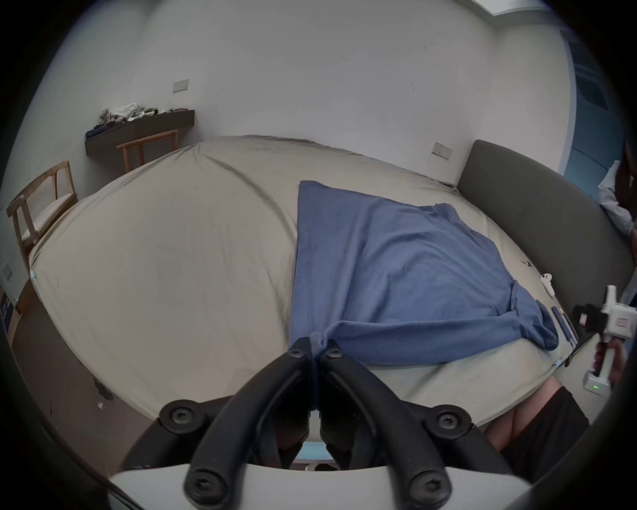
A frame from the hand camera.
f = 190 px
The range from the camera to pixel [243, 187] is 0.437 meters.
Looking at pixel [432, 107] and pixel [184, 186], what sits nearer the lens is pixel [184, 186].
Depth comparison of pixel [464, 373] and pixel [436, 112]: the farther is pixel [436, 112].
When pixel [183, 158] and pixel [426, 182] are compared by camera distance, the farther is pixel [426, 182].
